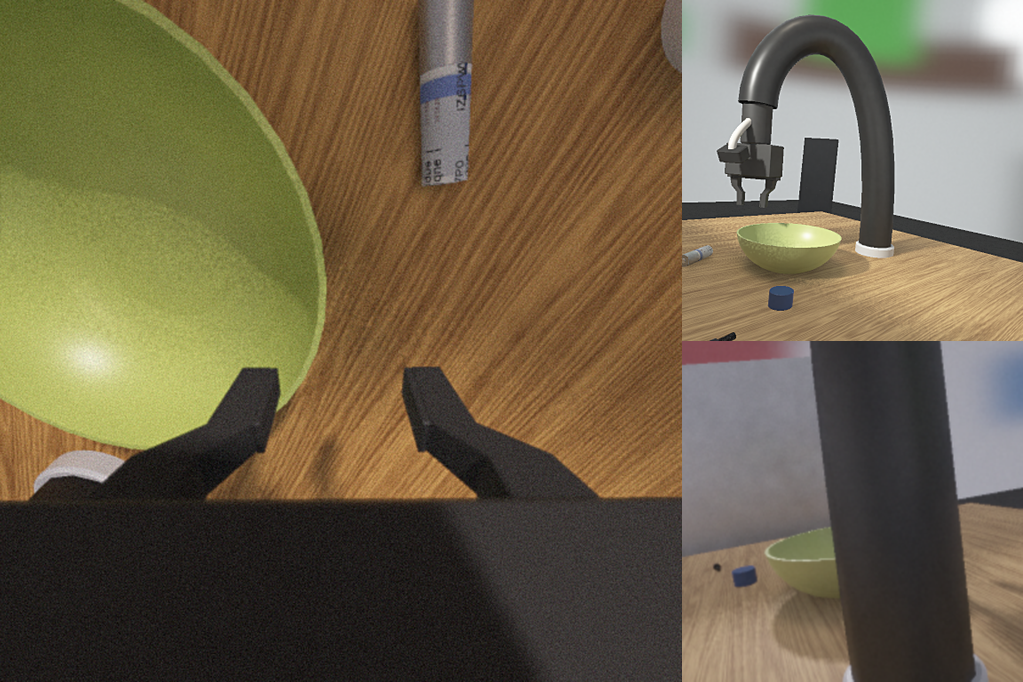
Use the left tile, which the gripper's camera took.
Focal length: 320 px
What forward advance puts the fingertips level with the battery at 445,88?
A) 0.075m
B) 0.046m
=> A
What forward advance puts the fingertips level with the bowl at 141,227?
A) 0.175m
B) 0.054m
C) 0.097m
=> C
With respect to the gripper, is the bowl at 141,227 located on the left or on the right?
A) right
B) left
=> B
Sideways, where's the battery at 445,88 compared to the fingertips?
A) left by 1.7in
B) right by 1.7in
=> B
